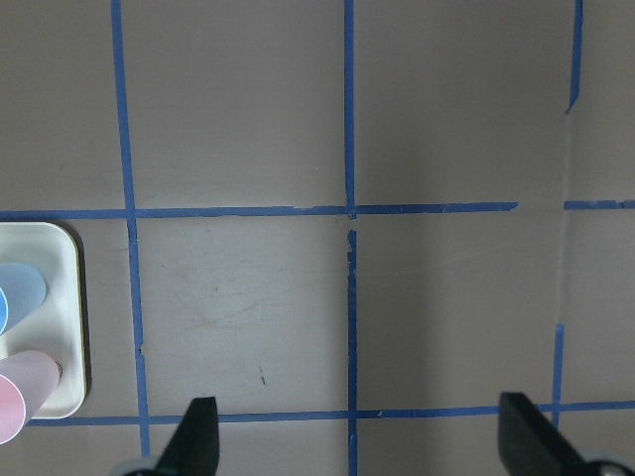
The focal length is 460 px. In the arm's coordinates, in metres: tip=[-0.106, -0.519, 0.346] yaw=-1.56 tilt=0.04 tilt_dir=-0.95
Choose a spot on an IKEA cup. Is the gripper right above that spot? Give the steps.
IKEA cup: at (30, 374)
Spot straight below the gripper: (322, 263)
Error right in the image ≈ -0.302 m
Error up in the image ≈ -0.100 m
Image right, in the arm's axes = (cos(yaw), sin(yaw)) = (cos(-1.56), sin(-1.56)) = (0.011, -1.000)
Image up, in the arm's axes = (-sin(yaw), cos(yaw)) = (1.000, 0.011)
Move = error right · image right + error up · image up = -0.302 · (0.011, -1.000) + (-0.100) · (1.000, 0.011) = (-0.103, 0.301) m
Target = tip + move = (-0.106, -0.519) + (-0.103, 0.301) = (-0.209, -0.218) m
Length of the move = √((-0.103)² + 0.301²) = 0.318 m
Lined up (within 0.02 m)? 0.318 ≥ 0.02, so no
